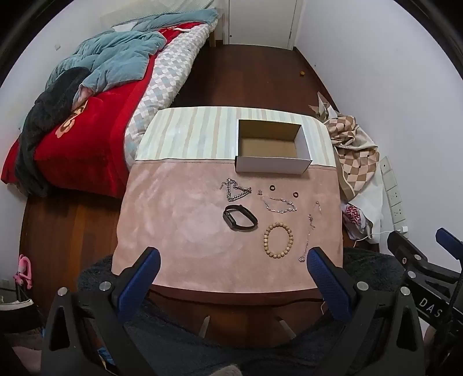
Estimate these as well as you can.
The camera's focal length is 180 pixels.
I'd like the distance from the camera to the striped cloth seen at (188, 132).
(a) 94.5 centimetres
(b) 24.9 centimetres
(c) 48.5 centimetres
c
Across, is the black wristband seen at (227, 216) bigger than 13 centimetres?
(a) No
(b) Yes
a
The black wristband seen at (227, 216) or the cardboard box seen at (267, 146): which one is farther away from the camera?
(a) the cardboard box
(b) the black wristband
a
